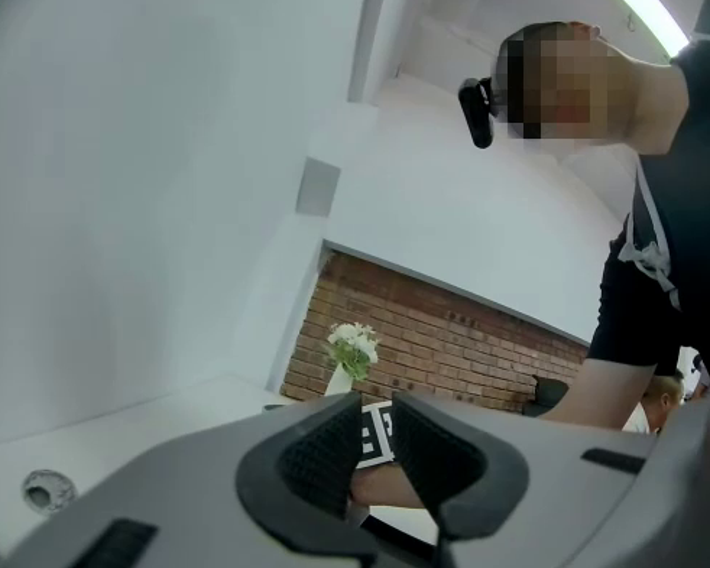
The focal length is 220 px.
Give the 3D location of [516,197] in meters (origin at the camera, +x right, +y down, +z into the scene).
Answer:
(1.026, -0.573, 1.137)

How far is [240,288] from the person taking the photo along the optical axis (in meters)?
0.646

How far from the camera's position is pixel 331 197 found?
2.705 ft

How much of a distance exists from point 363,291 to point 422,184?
64.1 cm

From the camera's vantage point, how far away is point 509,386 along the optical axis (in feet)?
3.189

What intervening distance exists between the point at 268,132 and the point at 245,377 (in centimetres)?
75.4

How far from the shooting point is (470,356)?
991mm

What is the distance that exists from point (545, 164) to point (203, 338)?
239.9cm

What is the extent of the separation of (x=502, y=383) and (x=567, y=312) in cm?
64.0

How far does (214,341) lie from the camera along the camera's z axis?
0.562m

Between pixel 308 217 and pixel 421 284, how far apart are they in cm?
61.1

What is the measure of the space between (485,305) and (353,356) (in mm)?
854

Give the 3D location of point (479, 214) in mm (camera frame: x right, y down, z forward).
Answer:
(673, -389, 1058)

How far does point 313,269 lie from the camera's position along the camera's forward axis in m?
0.921

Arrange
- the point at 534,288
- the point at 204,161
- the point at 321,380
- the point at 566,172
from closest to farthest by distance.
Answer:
the point at 204,161, the point at 321,380, the point at 534,288, the point at 566,172

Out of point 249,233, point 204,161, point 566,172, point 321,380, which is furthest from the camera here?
point 566,172

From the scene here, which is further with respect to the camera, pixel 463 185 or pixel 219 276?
pixel 463 185

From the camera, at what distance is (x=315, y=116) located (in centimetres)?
66.9

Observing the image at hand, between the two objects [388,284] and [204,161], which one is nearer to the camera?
[204,161]

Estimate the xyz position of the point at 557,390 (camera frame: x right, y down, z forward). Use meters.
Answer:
(0.974, 0.522, 0.735)

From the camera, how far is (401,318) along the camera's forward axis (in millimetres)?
999

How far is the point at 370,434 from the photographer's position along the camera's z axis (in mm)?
196

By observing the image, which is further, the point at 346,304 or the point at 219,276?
the point at 346,304
